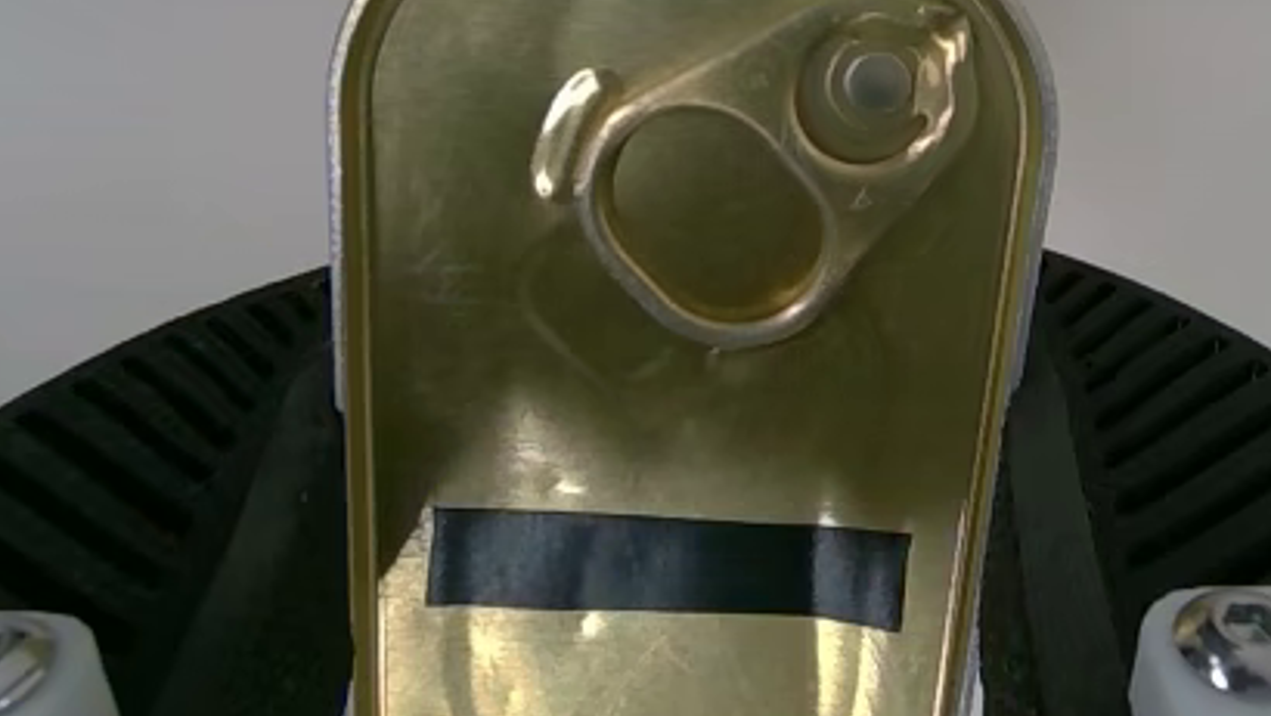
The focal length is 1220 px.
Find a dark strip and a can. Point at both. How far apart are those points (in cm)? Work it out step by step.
Dark strip: at (497, 559), depth ≈ 9.7 cm
Can: at (695, 159), depth ≈ 9.3 cm
Offset in the image plane ≈ 3.5 cm
Depth offset = 9.7 − 9.3 = 0.4 cm
Distance = √(offset in the image plane² + depth offset²) = √(3.5² + 0.4²) = 3.5 cm
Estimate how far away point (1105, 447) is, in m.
0.088
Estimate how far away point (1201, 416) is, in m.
0.089
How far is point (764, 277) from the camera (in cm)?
9.5
